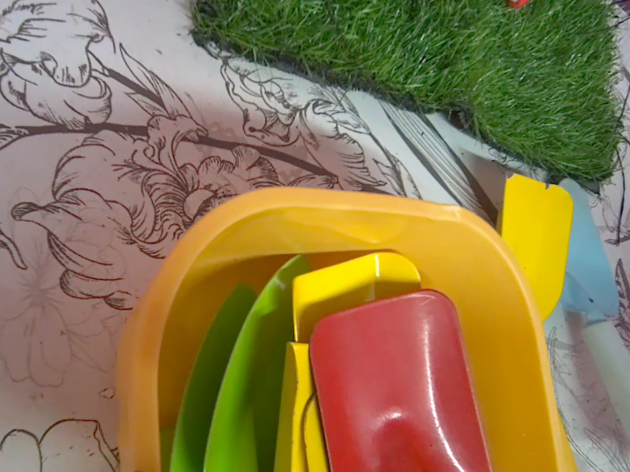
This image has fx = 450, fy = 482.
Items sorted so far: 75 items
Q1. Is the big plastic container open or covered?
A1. It is open, with no lid on it.

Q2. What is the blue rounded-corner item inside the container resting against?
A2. The rounded-corner item inside the container is red, not blue, and it rests against yellow pieces.

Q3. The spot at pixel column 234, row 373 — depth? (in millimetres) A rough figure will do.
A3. 118 millimetres

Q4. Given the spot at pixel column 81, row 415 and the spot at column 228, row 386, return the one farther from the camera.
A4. The spot at pixel column 81, row 415

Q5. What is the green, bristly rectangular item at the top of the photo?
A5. A piece of artificial grass

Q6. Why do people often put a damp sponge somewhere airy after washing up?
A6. So that it dries out and doesn't start to smell.

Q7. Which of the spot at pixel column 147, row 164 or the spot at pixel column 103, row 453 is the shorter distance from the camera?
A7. The spot at pixel column 103, row 453

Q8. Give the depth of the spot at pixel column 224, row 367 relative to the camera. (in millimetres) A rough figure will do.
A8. 124 millimetres

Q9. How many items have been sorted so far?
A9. 75 items

